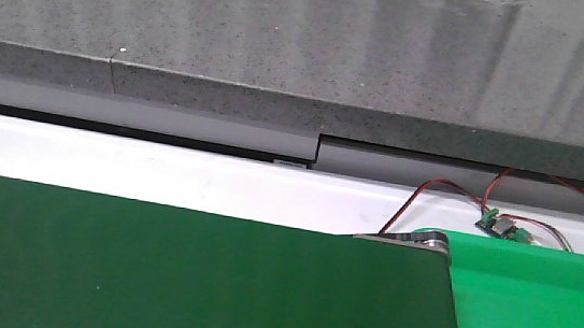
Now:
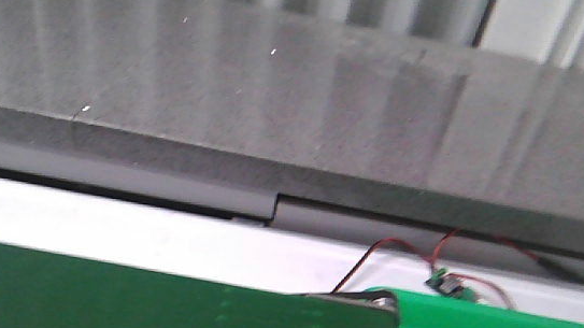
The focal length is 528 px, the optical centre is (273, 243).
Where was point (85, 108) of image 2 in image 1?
[122, 49]
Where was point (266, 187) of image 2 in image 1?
[308, 128]
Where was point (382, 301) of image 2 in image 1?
[432, 242]
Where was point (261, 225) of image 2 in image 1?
[304, 167]
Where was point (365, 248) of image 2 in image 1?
[412, 190]
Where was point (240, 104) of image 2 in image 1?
[279, 41]
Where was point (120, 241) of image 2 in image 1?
[163, 185]
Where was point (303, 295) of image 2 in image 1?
[351, 236]
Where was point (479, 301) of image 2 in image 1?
[533, 242]
